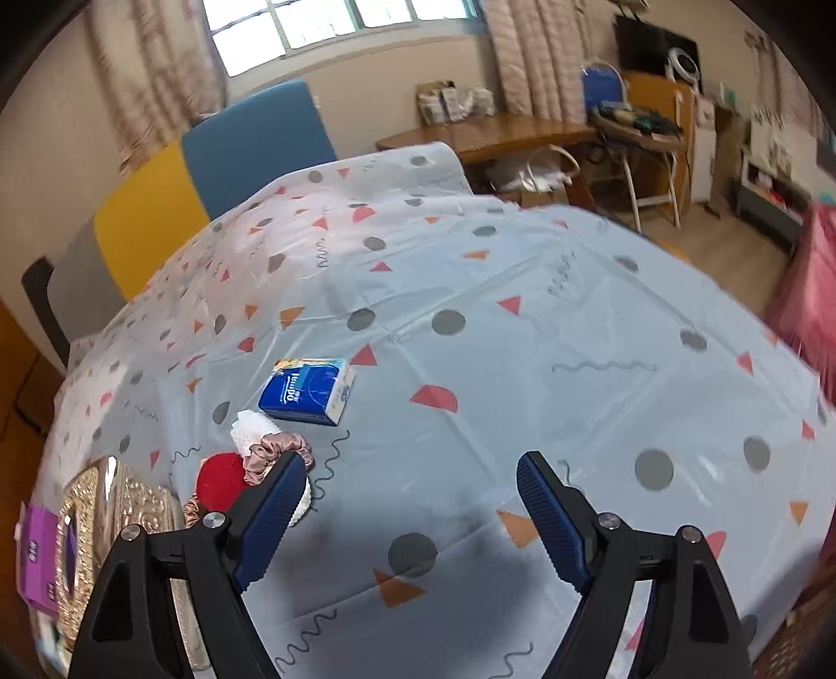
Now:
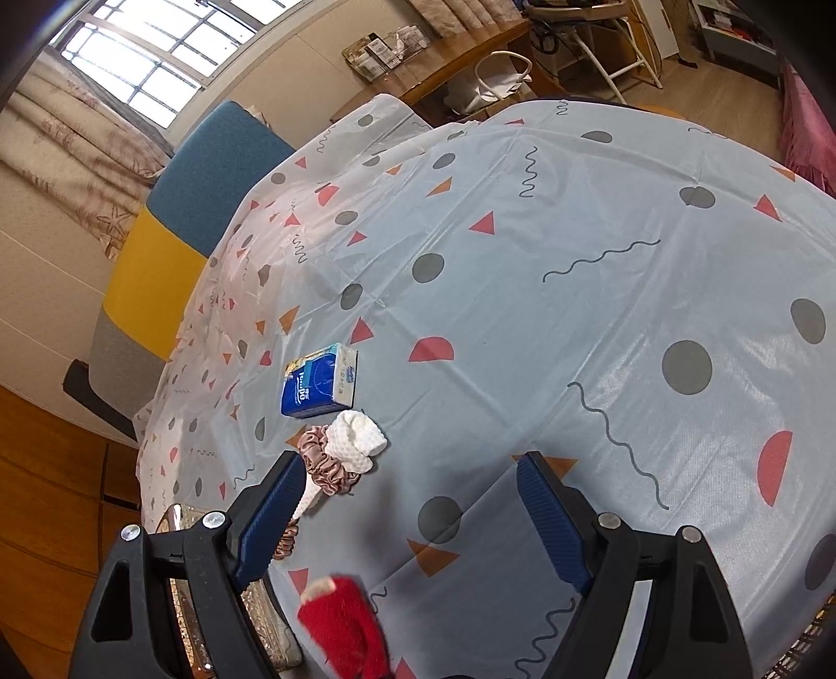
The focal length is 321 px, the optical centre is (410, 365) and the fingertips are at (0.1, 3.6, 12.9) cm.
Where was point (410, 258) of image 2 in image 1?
[433, 307]
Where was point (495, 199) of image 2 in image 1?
[525, 285]
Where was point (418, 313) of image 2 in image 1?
[430, 360]
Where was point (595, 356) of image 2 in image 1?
[584, 444]
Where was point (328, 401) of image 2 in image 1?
[319, 412]
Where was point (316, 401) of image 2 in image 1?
[305, 408]
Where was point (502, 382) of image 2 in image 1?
[499, 445]
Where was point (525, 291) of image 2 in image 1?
[535, 374]
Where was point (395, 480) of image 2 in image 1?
[371, 507]
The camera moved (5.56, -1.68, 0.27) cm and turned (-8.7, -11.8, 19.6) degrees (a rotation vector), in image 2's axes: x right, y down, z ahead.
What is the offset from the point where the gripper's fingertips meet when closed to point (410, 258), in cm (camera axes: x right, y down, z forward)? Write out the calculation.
In image 1: (433, 307)
Lens distortion: small
With the camera's turn undone = (433, 307) rotated by (8.7, 11.8, -19.6) degrees = (471, 236)
Shift in x = 471 - 410 = 61 px
Pixels from centre = 471 - 410 = 61 px
Depth = (focal length * move right - pixels from centre * move ahead) / shift = (321 * 5.56 - 61 * 0.27) / 61 = (1784.76 - 16.47) / 61 = 1768.29 / 61 = 29.0 cm
Right of the camera ≈ 0.0 cm
Down from the camera ≈ -9.9 cm
From the fingertips = (right, down, depth) - fingertips = (0.0, -9.9, 29.0) - (0.1, 3.6, 12.9) = (-0.1, -13.5, 16.1) cm
Is that point where the fingertips would close? no
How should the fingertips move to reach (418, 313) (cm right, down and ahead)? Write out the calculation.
In image 1: (430, 360)
Lens distortion: small
With the camera's turn undone = (430, 360) rotated by (8.7, 11.8, -19.6) degrees = (486, 292)
Shift in x = 486 - 418 = 68 px
Pixels from centre = 486 - 410 = 76 px
Depth = (focal length * move right - pixels from centre * move ahead) / shift = (321 * 5.56 - 76 * 0.27) / 68 = (1784.76 - 20.52) / 68 = 1764.24 / 68 = 25.9 cm
Right of the camera = (x - centre x) * depth / focal length = (418 - 410) * 25.9 / 321 = 0.6 cm
Down from the camera = (y - centre y) * depth / focal length = (313 - 365) * 25.9 / 321 = -4.2 cm
From the fingertips = (right, down, depth) - fingertips = (0.6, -4.2, 25.9) - (0.1, 3.6, 12.9) = (0.5, -7.8, 13.0) cm
Is that point where the fingertips would close? no
